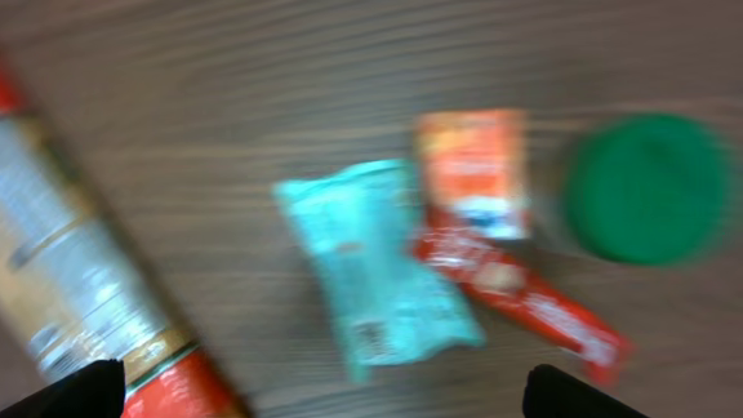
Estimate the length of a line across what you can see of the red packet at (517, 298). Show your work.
Physical size ≈ 2.8 cm
Opposite edges: (507, 314), (535, 274)
Apparent size = √((535 - 507)² + (314 - 274)²) = 49 px
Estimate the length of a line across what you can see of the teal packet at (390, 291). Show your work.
Physical size ≈ 12.2 cm
Opposite edges: (341, 171), (419, 359)
Apparent size = √((419 - 341)² + (359 - 171)²) = 204 px
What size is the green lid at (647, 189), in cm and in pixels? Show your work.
Physical size ≈ 6.4 cm
Opposite edges: (647, 115), (647, 263)
Apparent size = 263 - 115 = 148 px
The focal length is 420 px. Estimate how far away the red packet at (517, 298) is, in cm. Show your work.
Depth = focal length × physical size / apparent size = 420 × 2.8 / 49 = 24.0 cm
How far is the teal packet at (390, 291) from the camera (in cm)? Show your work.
Depth = focal length × physical size / apparent size = 420 × 12.2 / 204 = 25.1 cm
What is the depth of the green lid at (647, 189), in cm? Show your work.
Depth = focal length × physical size / apparent size = 420 × 6.4 / 148 = 18.2 cm
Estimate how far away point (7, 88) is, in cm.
27.2
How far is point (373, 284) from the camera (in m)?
0.249
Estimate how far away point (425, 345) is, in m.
0.250
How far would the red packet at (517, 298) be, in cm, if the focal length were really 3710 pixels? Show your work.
Depth = focal length × physical size / apparent size = 3710 × 2.8 / 49 = 212.0 cm
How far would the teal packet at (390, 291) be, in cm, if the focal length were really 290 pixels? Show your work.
Depth = focal length × physical size / apparent size = 290 × 12.2 / 204 = 17.3 cm
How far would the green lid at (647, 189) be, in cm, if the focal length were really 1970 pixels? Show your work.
Depth = focal length × physical size / apparent size = 1970 × 6.4 / 148 = 85.2 cm
